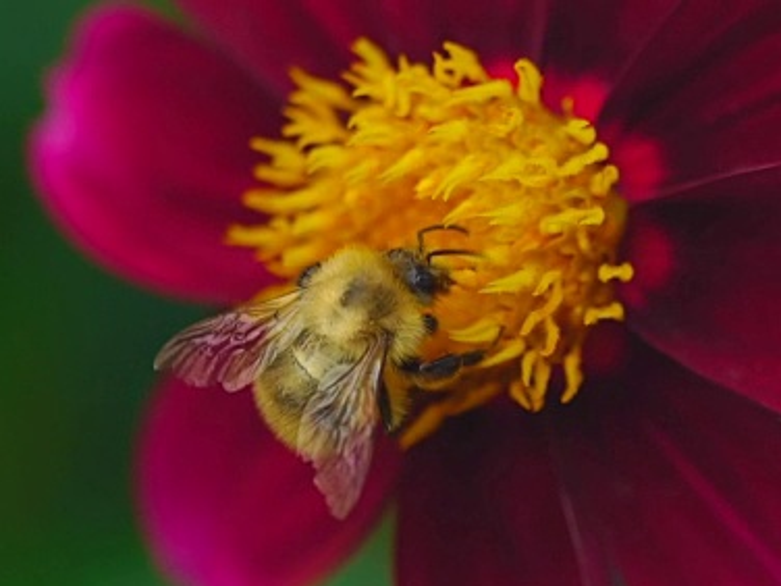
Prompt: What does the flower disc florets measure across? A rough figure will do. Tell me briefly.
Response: The flower disc florets measure 1 inch across.

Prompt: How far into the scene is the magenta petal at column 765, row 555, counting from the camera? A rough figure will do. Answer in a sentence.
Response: The estimated depth of the magenta petal at column 765, row 555 from the camera is 6 inches.

